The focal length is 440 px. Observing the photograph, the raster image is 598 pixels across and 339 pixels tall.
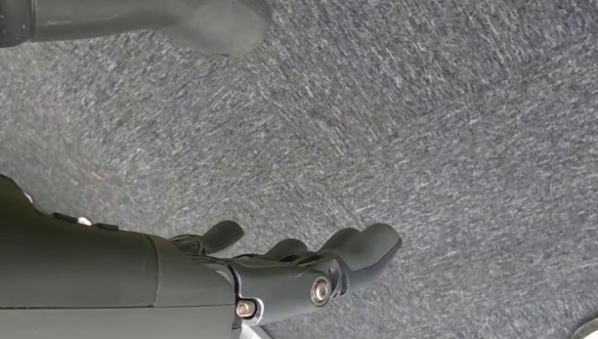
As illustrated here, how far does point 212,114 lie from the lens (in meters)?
0.46

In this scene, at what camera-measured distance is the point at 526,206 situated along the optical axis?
17.23 inches

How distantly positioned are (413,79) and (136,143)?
320 millimetres

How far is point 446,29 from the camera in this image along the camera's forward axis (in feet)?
1.19

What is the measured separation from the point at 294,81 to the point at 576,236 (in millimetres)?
323

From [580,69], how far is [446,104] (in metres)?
0.10

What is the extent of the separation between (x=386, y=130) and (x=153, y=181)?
0.961 ft

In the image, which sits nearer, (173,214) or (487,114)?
(487,114)

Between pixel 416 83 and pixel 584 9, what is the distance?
12.9 cm

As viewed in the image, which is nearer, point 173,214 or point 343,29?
point 343,29

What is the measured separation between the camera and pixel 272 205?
0.52 metres

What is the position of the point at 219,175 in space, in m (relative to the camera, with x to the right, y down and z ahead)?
(-0.093, 0.007, 0.508)

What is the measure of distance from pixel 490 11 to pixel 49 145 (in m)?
0.52

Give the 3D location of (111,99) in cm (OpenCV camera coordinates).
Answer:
(-20.8, -7.8, 48.1)

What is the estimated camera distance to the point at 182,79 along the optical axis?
1.465ft

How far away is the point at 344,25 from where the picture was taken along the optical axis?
379 mm

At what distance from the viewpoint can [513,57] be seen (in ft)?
1.19

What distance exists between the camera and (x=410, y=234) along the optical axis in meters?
0.49

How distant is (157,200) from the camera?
1.831 feet

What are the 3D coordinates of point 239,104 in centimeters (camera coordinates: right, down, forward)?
(-6.1, -6.6, 44.7)
